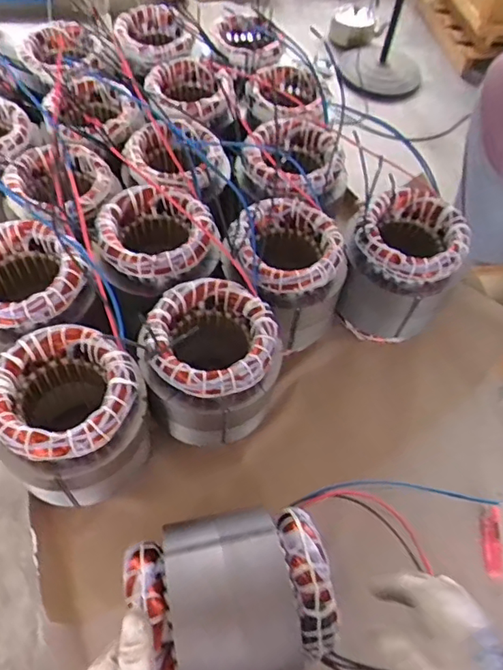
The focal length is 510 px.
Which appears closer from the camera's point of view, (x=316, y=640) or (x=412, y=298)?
(x=316, y=640)

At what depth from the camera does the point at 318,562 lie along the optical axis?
1.478 feet

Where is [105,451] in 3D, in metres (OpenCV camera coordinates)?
(-0.144, 0.116, 0.508)

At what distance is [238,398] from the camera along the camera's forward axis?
0.556 meters

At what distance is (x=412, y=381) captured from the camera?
2.429 ft

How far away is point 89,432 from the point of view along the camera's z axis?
0.467m

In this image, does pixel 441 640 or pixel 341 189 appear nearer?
pixel 441 640

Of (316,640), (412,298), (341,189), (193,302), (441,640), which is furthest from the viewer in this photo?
(341,189)

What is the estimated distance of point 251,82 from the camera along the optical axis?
819mm

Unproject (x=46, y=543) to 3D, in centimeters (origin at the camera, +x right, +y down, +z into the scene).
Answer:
(-22.3, 22.6, 55.6)

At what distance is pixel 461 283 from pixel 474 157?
68.6 cm

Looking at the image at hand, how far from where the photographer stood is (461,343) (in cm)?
73.5

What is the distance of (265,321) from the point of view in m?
0.548

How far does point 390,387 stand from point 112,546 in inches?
17.00

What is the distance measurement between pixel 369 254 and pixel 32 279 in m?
0.421

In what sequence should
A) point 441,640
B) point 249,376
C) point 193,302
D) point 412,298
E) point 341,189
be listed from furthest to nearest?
point 341,189, point 412,298, point 193,302, point 249,376, point 441,640

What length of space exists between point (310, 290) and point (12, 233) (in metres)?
0.353

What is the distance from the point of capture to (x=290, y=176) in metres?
0.669

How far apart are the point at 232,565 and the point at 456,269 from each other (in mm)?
437

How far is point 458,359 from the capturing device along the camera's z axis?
2.394 feet

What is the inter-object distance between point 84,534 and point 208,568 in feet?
0.700

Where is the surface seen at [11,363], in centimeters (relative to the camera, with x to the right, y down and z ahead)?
(-23.4, 2.8, 50.1)
